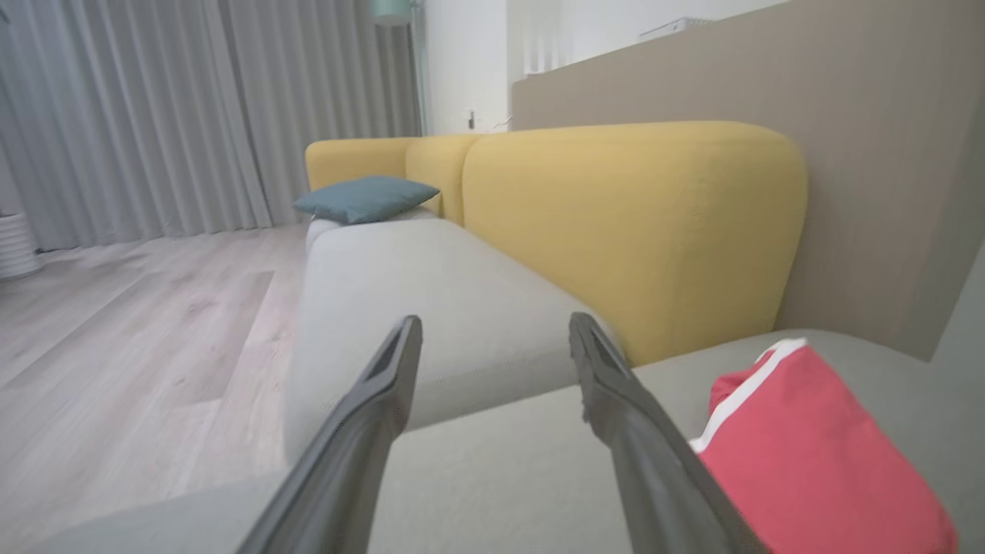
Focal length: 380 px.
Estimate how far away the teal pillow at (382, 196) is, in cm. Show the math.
True size ~ 55.0 cm
Edges: (306, 212), (432, 187)
Size in the image = sqrt((432 - 306)**2 + (212 - 187)**2) = 128 px
Distance from the camera = focal length * true size / size in the image = 380 * 55.0 / 128 = 163.3 cm
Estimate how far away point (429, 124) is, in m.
3.076
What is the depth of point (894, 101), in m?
0.534
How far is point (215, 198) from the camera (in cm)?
300.6
